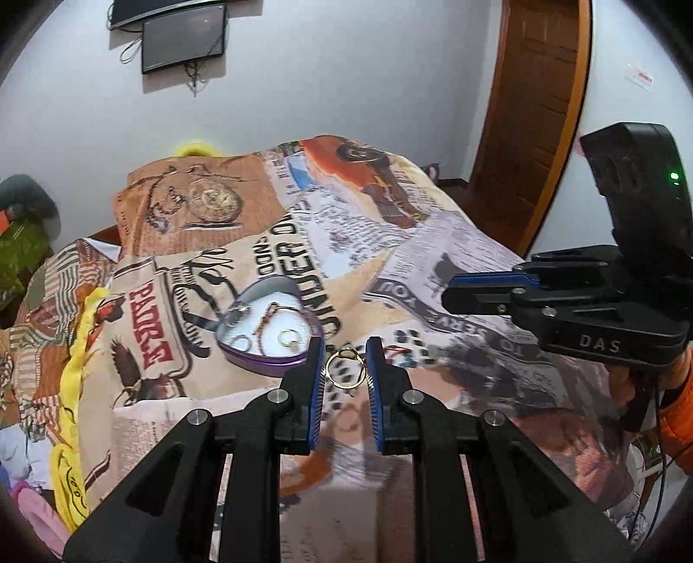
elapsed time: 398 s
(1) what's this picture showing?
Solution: A black gripper holding a gold-coloured ring over a printed bedspread, with an open jewellery tin behind it and a second handheld gripper on the right.
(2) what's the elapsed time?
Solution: Elapsed time is 398 s.
(3) Of the two, the purple heart-shaped tin at <260, 363> and the wooden door at <533, 130>, which one is farther back? Answer in a sentence.
Solution: The wooden door is further away.
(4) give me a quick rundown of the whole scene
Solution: A bedroom-like space with a bed covered in a newspaper-print spread, and an open purple heart-shaped tin of jewellery sitting on it. Black gripper jaws in the foreground are holding a gold-coloured ring, and another black gripper marked DAS comes in from the right, held by someone in an orange sleeve. Behind the bed are a pale wall with a dark screen on it and a brown wooden door.
(5) Which one's nearer, the newspaper-print bedspread at <433, 243> or pixel <363, 115>? Answer in a sentence.
Solution: The newspaper-print bedspread at <433, 243> is in front.
